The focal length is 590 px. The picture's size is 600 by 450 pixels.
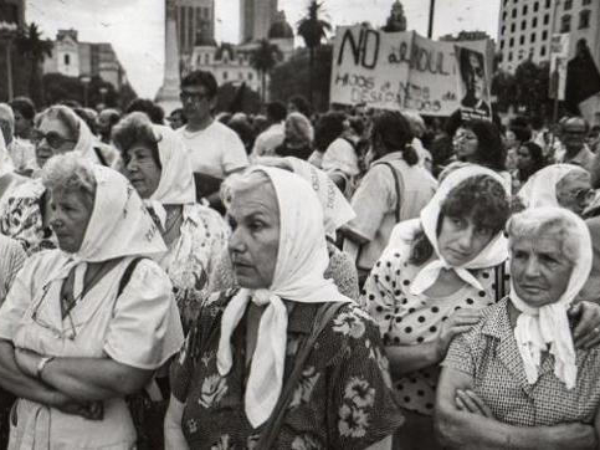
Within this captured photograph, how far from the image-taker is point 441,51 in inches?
323

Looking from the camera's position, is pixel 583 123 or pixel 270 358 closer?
pixel 270 358

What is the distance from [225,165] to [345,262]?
90.4 inches

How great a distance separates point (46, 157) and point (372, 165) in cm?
250

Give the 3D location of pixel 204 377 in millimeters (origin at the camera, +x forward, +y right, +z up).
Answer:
(2097, -344, -547)

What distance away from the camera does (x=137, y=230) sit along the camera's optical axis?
2.48 meters

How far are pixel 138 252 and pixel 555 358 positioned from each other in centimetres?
167

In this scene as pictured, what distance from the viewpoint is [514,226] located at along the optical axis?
2338 millimetres

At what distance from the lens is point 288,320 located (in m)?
2.04

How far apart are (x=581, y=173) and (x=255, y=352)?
3.28 m

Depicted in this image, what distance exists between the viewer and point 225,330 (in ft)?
6.83

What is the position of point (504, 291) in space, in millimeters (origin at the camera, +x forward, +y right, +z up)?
(2712, 917, -299)

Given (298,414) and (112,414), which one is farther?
(112,414)

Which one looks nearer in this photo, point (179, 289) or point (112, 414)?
point (112, 414)

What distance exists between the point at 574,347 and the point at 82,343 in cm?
188

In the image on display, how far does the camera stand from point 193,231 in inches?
134

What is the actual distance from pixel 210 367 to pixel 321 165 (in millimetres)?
5321

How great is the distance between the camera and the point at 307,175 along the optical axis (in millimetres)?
3368

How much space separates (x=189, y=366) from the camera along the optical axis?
2176 mm

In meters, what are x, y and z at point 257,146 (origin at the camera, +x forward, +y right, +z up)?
(8.35, -0.60, 1.12)

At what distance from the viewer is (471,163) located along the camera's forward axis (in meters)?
4.73

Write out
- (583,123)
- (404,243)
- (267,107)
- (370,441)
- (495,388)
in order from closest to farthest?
1. (370,441)
2. (495,388)
3. (404,243)
4. (583,123)
5. (267,107)

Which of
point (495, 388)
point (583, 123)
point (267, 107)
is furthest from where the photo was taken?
point (267, 107)
